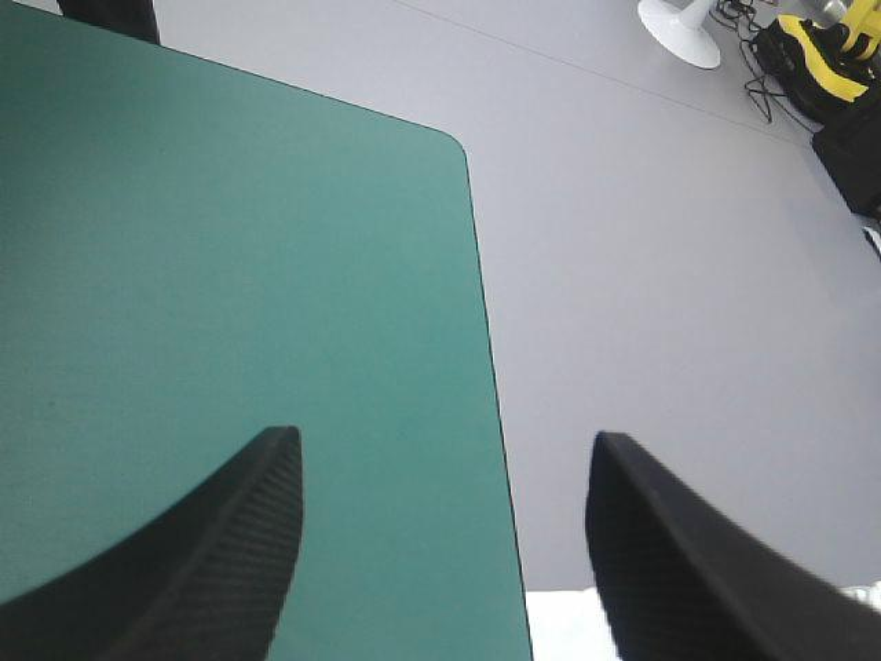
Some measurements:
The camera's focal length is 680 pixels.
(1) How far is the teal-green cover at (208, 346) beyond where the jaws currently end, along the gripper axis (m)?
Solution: 0.363
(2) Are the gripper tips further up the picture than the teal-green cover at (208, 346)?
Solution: no
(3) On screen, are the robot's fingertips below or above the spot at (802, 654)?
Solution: above
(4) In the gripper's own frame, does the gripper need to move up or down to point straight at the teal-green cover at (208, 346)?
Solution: down
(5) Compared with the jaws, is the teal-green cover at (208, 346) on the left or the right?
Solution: left
